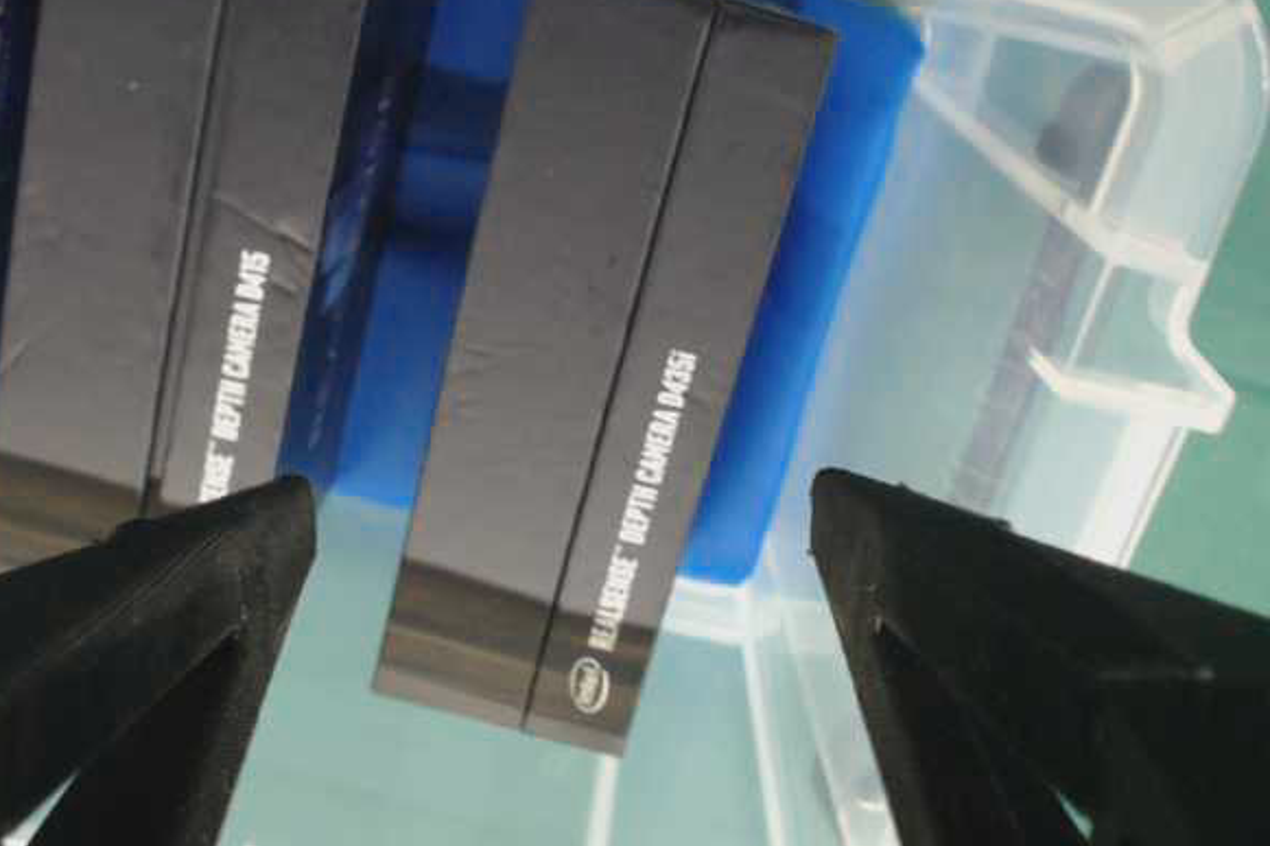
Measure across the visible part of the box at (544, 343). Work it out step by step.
Physical size ≈ 2.9 cm
Edge pixels: (457, 321), (616, 361)
Size in pixels = sqrt((616 - 457)^2 + (361 - 321)^2) = 164 px
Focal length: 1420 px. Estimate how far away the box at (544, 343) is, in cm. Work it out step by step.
Depth = focal length * physical size / size in pixels = 1420 * 2.9 / 164 = 25.1 cm
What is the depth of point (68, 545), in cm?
27.4
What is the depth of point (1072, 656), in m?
0.094
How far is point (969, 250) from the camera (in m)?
0.250
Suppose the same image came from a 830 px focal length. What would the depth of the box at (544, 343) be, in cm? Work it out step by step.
Depth = focal length * physical size / size in pixels = 830 * 2.9 / 164 = 14.7 cm
